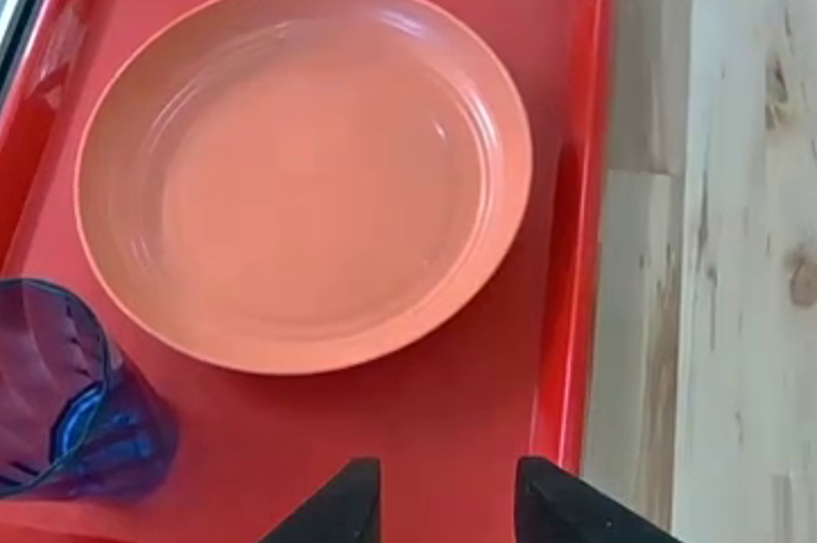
Query: Determine the left-right offset of the small faceted tumbler @ (30, 417) from the fingertips. (Unit: cm) Just the number. Count right as positive.
Result: -19.3
Query: Tell me whether the jaws would still fall short of the small faceted tumbler @ (30, 417) once pushed 60cm along their axis. Yes or no?
Result: No
